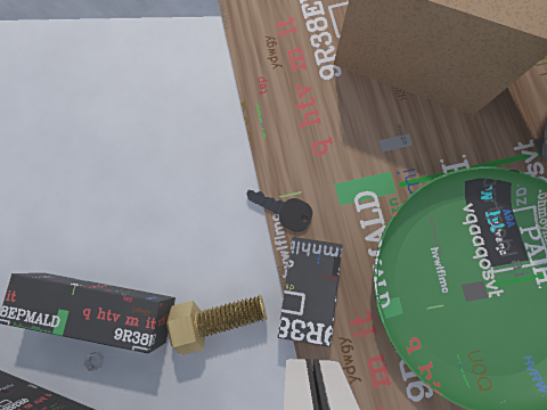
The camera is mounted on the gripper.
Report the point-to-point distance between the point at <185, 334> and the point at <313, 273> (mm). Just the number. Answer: 80
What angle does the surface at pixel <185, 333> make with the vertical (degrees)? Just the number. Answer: 90
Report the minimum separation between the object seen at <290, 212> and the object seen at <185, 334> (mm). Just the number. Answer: 44
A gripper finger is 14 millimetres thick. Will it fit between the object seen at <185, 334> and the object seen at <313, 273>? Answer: no
